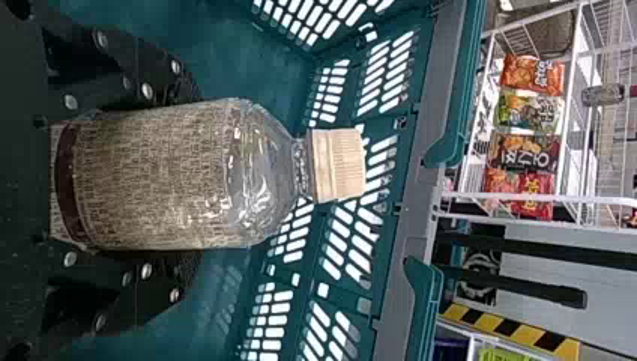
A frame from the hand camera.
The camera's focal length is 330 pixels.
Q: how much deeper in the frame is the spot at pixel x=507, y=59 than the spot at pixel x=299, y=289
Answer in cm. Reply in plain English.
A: Just about 97 cm.
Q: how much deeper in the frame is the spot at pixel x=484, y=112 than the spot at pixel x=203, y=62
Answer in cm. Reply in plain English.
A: Just about 90 cm.
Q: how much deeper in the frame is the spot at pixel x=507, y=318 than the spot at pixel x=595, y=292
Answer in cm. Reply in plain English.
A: Just about 27 cm.
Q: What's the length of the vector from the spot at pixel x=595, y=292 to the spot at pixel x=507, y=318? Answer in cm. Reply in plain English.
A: My estimate is 44 cm.
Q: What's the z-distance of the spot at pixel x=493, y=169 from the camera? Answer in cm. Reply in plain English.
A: Roughly 121 cm.
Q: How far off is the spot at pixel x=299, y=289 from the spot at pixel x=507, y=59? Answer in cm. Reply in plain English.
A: Roughly 138 cm.
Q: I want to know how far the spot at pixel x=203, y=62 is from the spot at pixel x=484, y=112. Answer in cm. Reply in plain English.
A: It's about 119 cm.
